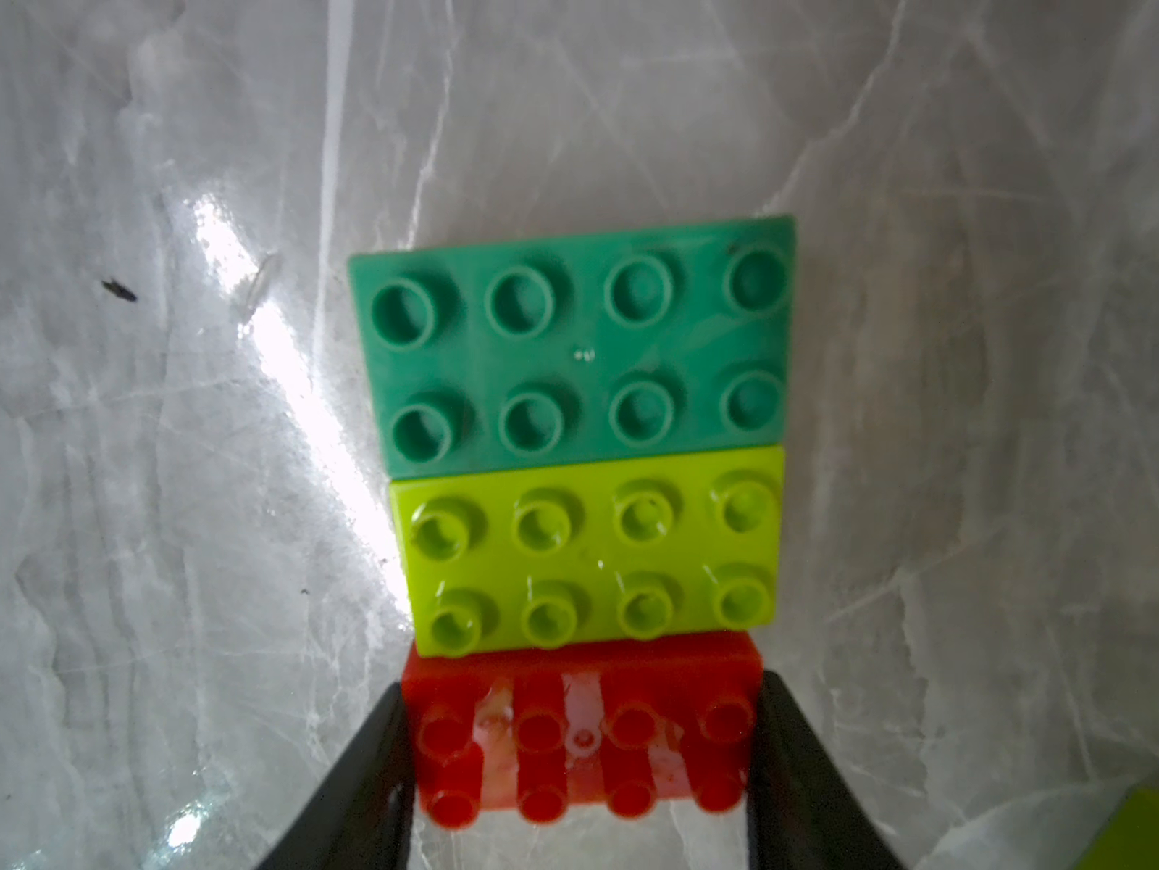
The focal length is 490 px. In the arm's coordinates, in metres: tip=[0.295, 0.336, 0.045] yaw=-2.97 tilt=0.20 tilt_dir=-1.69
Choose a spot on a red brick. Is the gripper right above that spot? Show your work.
Red brick: pixel (582, 754)
Where the gripper would land: (549, 711)
Gap right in the image ≈ 0.005 m
Gap up in the image ≈ 0.000 m
Image right, in the arm's axes = (cos(yaw), sin(yaw)) = (cos(-2.97), sin(-2.97)) = (-0.985, -0.171)
Image up, in the arm's axes = (-sin(yaw), cos(yaw)) = (0.171, -0.985)
Move = gap right × image right + gap up × image up = 0.005 × (-0.985, -0.171) + 0.000 × (0.171, -0.985) = (-0.005, -0.001) m
Goal = tip + move = (0.295, 0.336) + (-0.005, -0.001) = (0.290, 0.335) m
Length of the move = √((-0.005)² + (-0.001)²) = 0.005 m
Lined up (within 0.02 m)? 0.005 < 0.02, so yes
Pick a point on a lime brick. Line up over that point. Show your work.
Lime brick: pixel (593, 544)
Where the gripper would land: (549, 711)
Gap right in the image ≈ 0.006 m
Gap up in the image ≈ 0.038 m
Image right, in the arm's axes = (cos(yaw), sin(yaw)) = (cos(-2.97), sin(-2.97)) = (-0.985, -0.171)
Image up, in the arm's axes = (-sin(yaw), cos(yaw)) = (0.171, -0.985)
Move = gap right × image right + gap up × image up = 0.006 × (-0.985, -0.171) + 0.038 × (0.171, -0.985) = (0.001, -0.038) m
Goal = tip + move = (0.295, 0.336) + (0.001, -0.038) = (0.296, 0.298) m
Length of the move = √(0.001² + (-0.038)²) = 0.038 m
Lined up already (within 0.02 m)? 0.038 ≥ 0.02, so no
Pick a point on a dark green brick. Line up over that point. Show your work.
Dark green brick: pixel (571, 343)
Where the gripper would land: (549, 711)
Gap right in the image ≈ 0.001 m
Gap up in the image ≈ 0.067 m
Image right, in the arm's axes = (cos(yaw), sin(yaw)) = (cos(-2.97), sin(-2.97)) = (-0.985, -0.171)
Image up, in the arm's axes = (-sin(yaw), cos(yaw)) = (0.171, -0.985)
Move = gap right × image right + gap up × image up = 0.001 × (-0.985, -0.171) + 0.067 × (0.171, -0.985) = (0.010, -0.066) m
Goal = tip + move = (0.295, 0.336) + (0.010, -0.066) = (0.305, 0.270) m
Length of the move = √(0.010² + (-0.066)²) = 0.067 m
Lined up already (within 0.02 m)? 0.067 ≥ 0.02, so no
